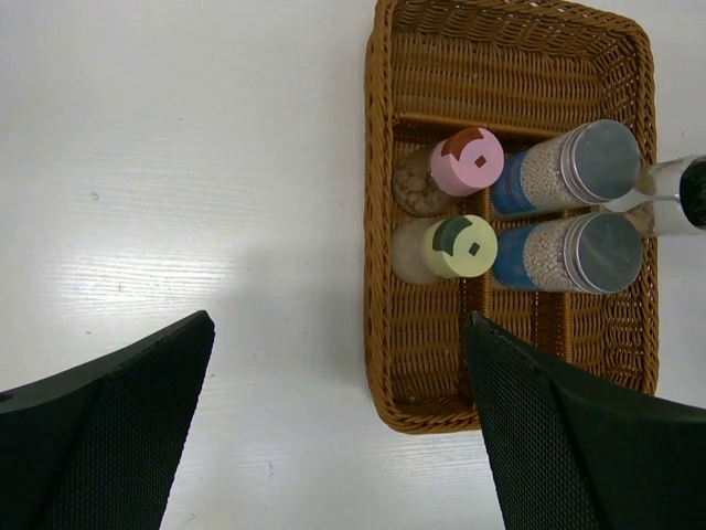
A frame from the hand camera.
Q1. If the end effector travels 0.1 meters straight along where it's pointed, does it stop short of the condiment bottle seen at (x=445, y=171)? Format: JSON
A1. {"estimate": true}

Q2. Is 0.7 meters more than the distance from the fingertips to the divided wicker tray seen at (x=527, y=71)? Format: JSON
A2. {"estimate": true}

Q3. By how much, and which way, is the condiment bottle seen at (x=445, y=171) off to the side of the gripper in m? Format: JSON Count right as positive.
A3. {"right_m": 0.075}

